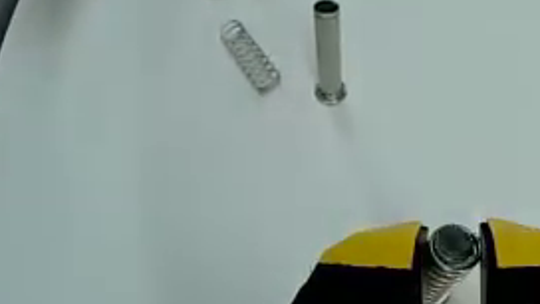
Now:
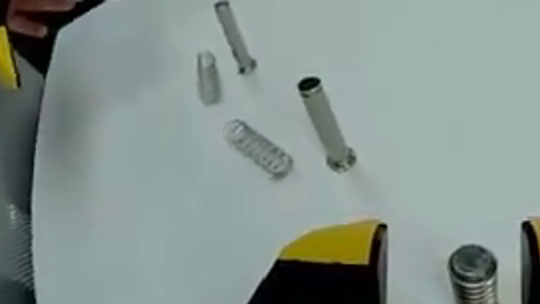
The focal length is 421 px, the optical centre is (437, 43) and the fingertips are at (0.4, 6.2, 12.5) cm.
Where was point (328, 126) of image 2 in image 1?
[331, 54]
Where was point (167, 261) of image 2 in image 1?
[124, 147]
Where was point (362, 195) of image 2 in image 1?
[345, 135]
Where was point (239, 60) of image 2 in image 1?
out of view
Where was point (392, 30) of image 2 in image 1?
out of view
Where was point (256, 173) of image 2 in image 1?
[240, 81]
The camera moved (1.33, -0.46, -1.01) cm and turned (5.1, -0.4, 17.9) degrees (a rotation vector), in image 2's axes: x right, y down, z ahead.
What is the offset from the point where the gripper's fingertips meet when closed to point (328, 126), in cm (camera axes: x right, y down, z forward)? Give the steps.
Same point in image 1: (331, 54)
Lens distortion: too large to triangulate
Depth ≈ 20.2 cm
Right of the camera ≈ -5.4 cm
Down from the camera ≈ 4.1 cm
Offset = (right, down, depth) − fingertips = (-5.4, 4.1, 20.2) − (0.4, 6.2, 12.5) = (-5.8, -2.1, 7.7) cm
Is that point where the fingertips would close? no
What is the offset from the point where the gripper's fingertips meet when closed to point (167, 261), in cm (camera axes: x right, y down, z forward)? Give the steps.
Same point in image 1: (124, 147)
Lens distortion: too large to triangulate
Depth ≈ 16.9 cm
Right of the camera ≈ -14.5 cm
Down from the camera ≈ 11.7 cm
Offset = (right, down, depth) − fingertips = (-14.5, 11.7, 16.9) − (0.4, 6.2, 12.5) = (-14.9, 5.5, 4.4) cm
Is that point where the fingertips would close? no
